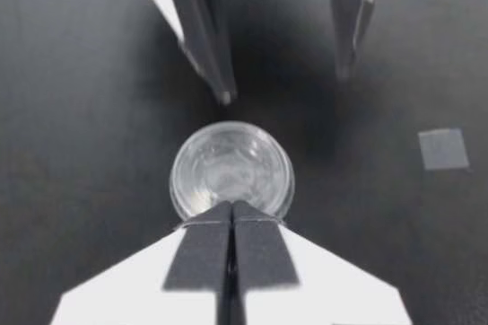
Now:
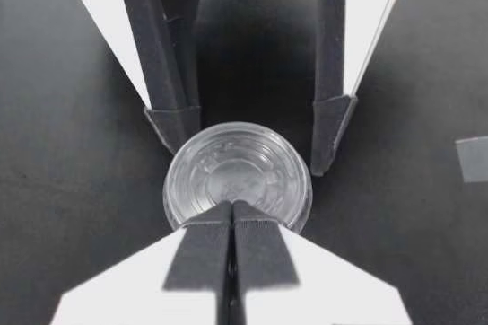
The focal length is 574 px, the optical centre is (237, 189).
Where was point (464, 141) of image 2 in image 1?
[425, 133]
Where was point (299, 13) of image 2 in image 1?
[283, 20]
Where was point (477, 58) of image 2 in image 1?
[439, 60]
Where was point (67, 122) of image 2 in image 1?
[83, 122]
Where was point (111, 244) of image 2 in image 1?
[126, 228]
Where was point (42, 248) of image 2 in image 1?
[67, 233]
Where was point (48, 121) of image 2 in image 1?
[66, 122]
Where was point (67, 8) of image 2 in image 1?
[77, 18]
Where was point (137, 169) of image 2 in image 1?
[146, 163]
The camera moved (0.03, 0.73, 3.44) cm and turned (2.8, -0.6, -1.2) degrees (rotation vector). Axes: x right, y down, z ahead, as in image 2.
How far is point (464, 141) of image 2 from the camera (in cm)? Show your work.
In image 1: (425, 133)
Lens distortion: small
Without the rotation = (425, 133) rotated by (-2.8, 0.6, 1.2) degrees = (432, 165)
Disparity in x = 432 - 464 = -32 px
Pixels from centre = 432 - 237 = 195 px
Depth = (focal length · move right - pixels from centre · move ahead) / disparity = (574 · 0.03 - 195 · 3.44) / (-32) = (17.22 - 670.8) / (-32) = -653.58 / (-32) = 20.4 cm
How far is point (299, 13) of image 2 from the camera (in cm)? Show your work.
In image 1: (283, 20)
Lens distortion: small
Without the rotation = (283, 20) rotated by (-2.8, 0.6, 1.2) degrees = (292, 51)
Disparity in y = 51 - 13 = 38 px
Pixels from centre = 51 - 189 = -138 px
Depth = (focal length · move down - pixels from centre · move ahead) / disparity = (574 · 0.73 - (-138) · 3.44) / 38 = (419.02 - (-474.72)) / 38 = 893.74 / 38 = 23.5 cm
